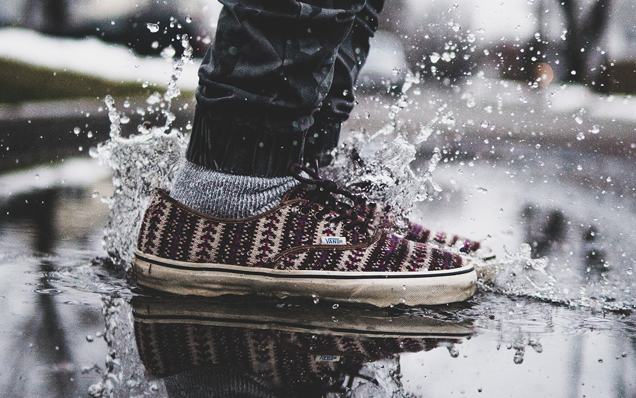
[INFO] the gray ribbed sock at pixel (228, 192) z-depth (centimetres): 82
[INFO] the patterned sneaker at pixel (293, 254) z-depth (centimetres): 82
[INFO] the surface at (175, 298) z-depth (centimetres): 82
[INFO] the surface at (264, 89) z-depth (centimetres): 79
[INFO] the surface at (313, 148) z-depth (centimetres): 95
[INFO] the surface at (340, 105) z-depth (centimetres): 95
